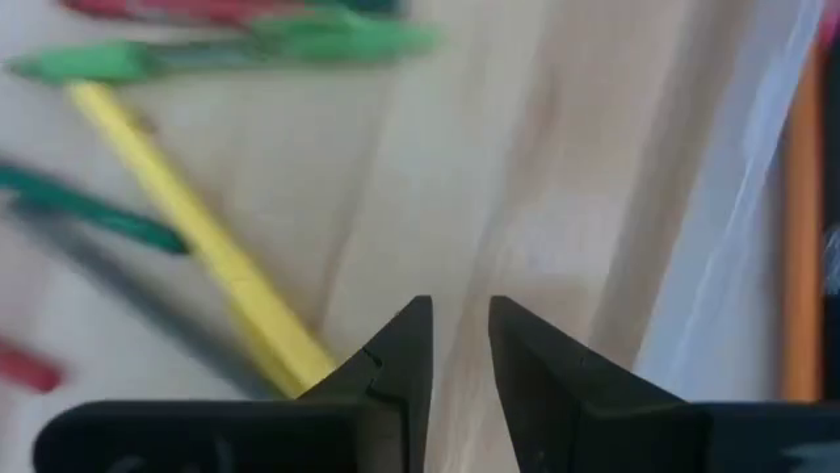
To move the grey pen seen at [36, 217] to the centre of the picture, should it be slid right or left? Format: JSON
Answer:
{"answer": "right"}
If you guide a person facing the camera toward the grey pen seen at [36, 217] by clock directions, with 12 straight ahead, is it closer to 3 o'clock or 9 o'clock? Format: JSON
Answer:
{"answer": "3 o'clock"}
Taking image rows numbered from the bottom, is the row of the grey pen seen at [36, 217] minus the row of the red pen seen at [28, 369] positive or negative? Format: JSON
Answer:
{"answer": "positive"}
